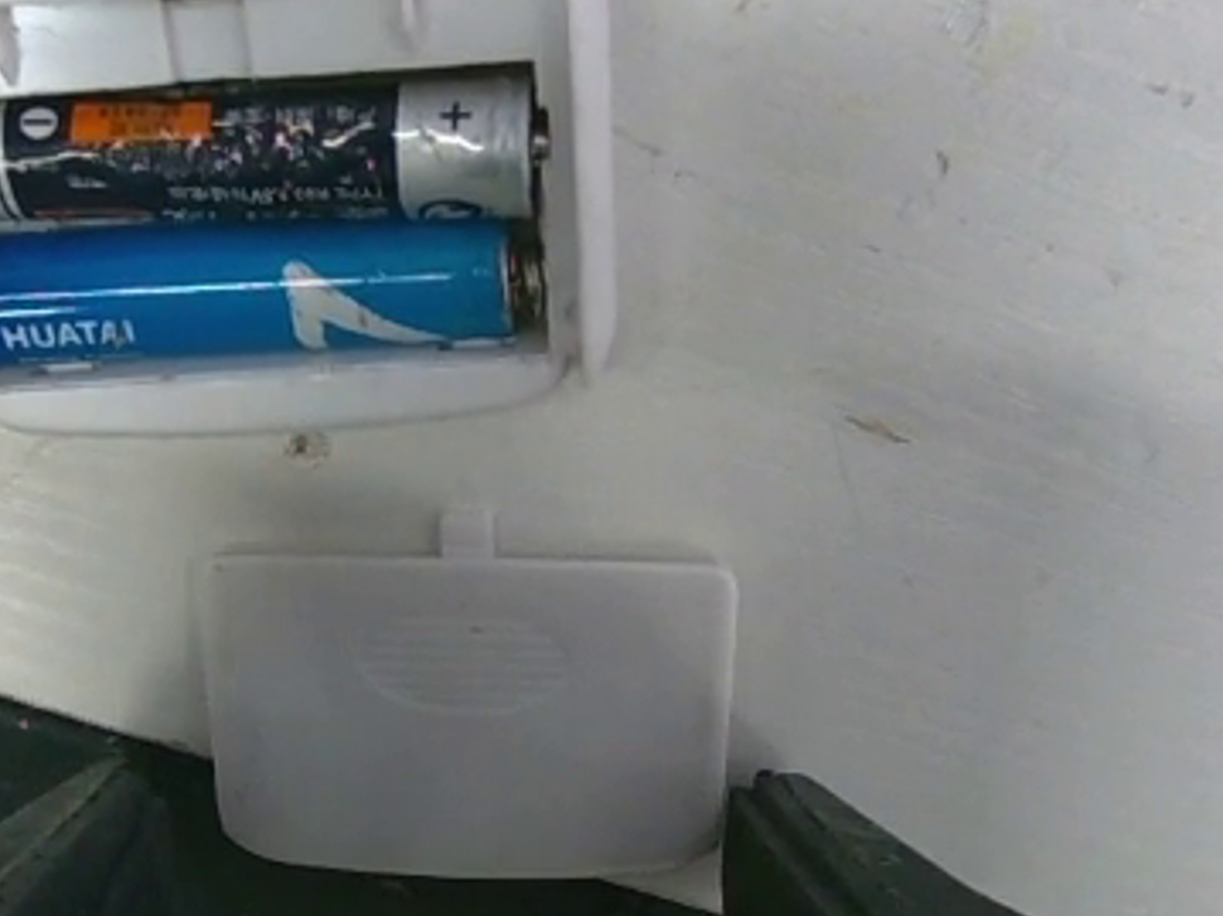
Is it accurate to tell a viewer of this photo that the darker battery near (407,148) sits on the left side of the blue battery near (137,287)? no
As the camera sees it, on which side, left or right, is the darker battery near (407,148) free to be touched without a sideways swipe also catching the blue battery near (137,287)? right
